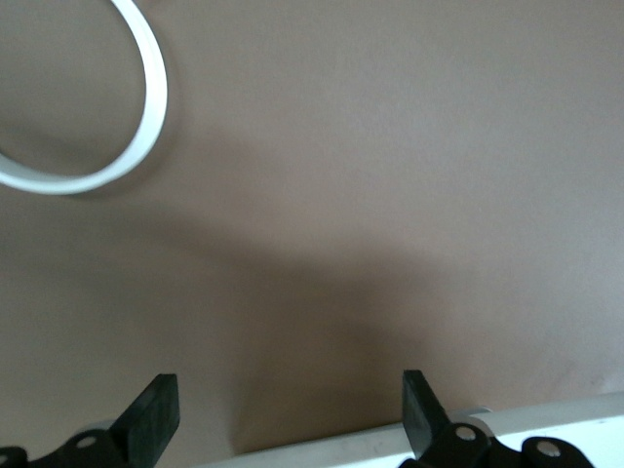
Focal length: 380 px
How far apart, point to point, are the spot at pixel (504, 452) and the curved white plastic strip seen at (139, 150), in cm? 28 centimetres
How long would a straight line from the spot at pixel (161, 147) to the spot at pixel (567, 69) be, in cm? 33 centimetres
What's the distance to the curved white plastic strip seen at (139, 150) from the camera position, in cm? 28 centimetres
